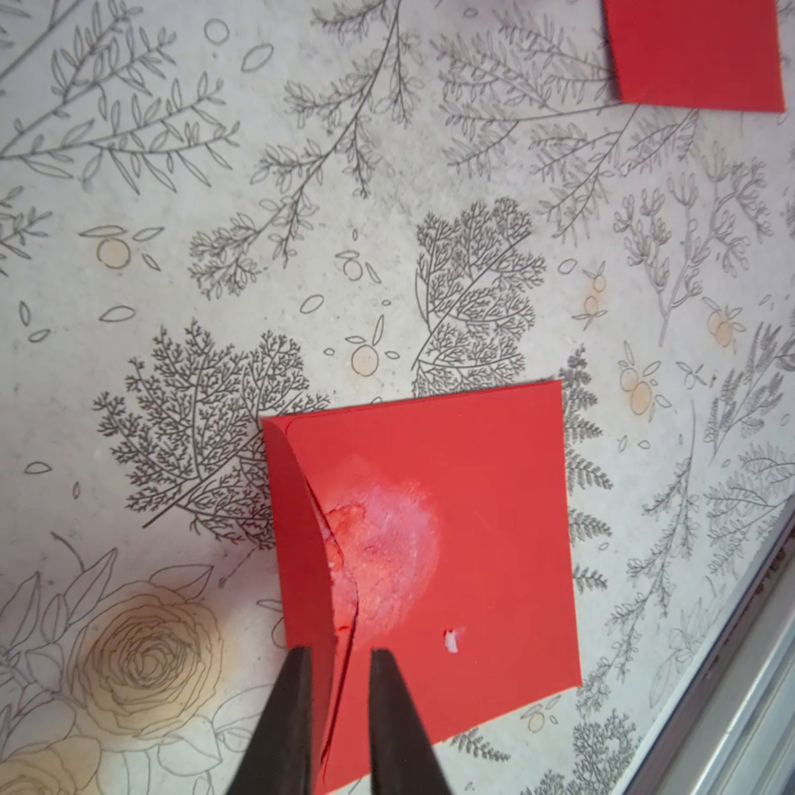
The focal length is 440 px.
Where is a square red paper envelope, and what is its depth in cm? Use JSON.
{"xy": [419, 492], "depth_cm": 14.1}
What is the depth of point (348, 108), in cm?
12.8
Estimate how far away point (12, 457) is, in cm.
10.3
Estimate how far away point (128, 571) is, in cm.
11.3
